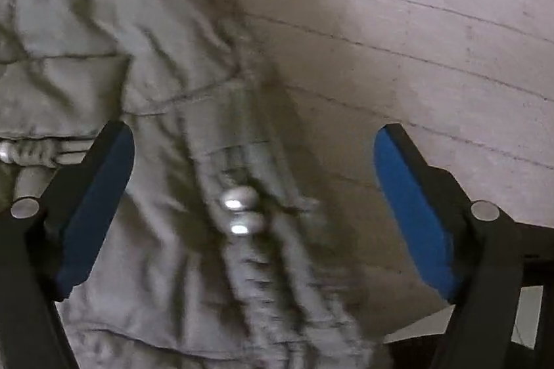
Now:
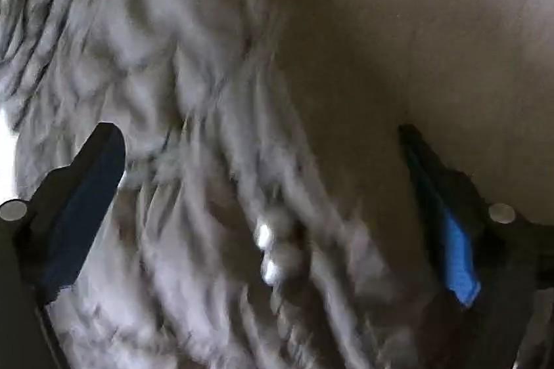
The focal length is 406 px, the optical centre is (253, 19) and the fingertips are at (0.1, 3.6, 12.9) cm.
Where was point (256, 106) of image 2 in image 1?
[234, 116]
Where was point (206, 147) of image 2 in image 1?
[163, 138]
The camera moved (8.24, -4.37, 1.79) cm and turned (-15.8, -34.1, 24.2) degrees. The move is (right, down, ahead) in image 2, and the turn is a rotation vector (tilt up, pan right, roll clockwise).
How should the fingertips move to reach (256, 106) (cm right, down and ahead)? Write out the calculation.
Same point in image 1: (234, 116)
Lens distortion: small
Without the rotation = (234, 116) rotated by (15.8, 34.1, -24.2) degrees = (517, -49)
Disparity in x = 517 - 256 = 261 px
Pixels from centre = 517 - 253 = 264 px
Depth = (focal length * move right - pixels from centre * move ahead) / disparity = (406 * 8.24 - 264 * 1.79) / 261 = (3345.44 - 472.56) / 261 = 2872.88 / 261 = 11.0 cm
Right of the camera = (x - centre x) * depth / focal length = (256 - 253) * 11.0 / 406 = 0.1 cm
Down from the camera = (y - centre y) * depth / focal length = (106 - 19) * 11.0 / 406 = 2.4 cm
Offset = (right, down, depth) - fingertips = (0.1, 2.4, 11.0) - (0.1, 3.6, 12.9) = (0.0, -1.2, -1.9) cm
Would closing now pinch that exact spot? maybe
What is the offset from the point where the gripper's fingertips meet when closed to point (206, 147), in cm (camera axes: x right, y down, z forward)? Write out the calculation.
Same point in image 1: (163, 138)
Lens distortion: small
Without the rotation = (163, 138) rotated by (15.8, 34.1, -24.2) degrees = (442, 1)
Disparity in x = 442 - 206 = 236 px
Pixels from centre = 442 - 253 = 189 px
Depth = (focal length * move right - pixels from centre * move ahead) / disparity = (406 * 8.24 - 189 * 1.79) / 236 = (3345.44 - 338.31) / 236 = 3007.13 / 236 = 12.7 cm
Right of the camera ~ -1.6 cm
Down from the camera ~ 4.2 cm
Offset = (right, down, depth) - fingertips = (-1.6, 4.2, 12.7) - (0.1, 3.6, 12.9) = (-1.7, 0.6, -0.2) cm
Would closing now pinch that exact spot? yes
